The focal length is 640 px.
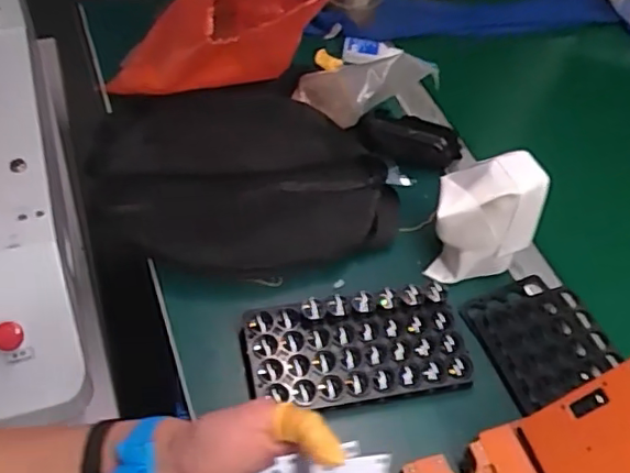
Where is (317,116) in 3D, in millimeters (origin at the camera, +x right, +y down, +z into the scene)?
(2, -132, 701)

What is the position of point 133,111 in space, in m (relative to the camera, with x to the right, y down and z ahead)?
(-0.207, -0.143, 0.723)

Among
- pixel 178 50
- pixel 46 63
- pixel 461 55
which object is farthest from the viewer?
pixel 46 63

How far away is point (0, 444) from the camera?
1.446 ft

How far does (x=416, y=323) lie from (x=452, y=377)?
0.187ft

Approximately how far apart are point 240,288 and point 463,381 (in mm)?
218

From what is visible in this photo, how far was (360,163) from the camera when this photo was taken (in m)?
0.663

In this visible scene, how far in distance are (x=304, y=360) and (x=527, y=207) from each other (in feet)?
0.802

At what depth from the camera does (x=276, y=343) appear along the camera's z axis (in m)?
0.560

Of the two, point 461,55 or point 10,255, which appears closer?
point 10,255

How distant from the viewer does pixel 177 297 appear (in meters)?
0.605

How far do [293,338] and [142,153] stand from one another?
0.844 ft

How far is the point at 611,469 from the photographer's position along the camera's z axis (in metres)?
0.467

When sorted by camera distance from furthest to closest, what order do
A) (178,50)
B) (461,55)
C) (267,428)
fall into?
1. (461,55)
2. (178,50)
3. (267,428)

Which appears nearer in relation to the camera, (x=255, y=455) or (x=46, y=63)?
(x=255, y=455)

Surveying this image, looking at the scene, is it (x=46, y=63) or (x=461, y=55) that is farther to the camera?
(x=46, y=63)

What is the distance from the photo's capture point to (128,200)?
63.6 cm

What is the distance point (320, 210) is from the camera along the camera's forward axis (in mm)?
653

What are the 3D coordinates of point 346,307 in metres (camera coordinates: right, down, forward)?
(0.029, 0.065, 0.584)

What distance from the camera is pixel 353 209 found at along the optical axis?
65.6cm

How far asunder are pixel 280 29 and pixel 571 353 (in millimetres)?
401

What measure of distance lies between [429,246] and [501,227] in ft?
0.316

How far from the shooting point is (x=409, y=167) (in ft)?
2.420
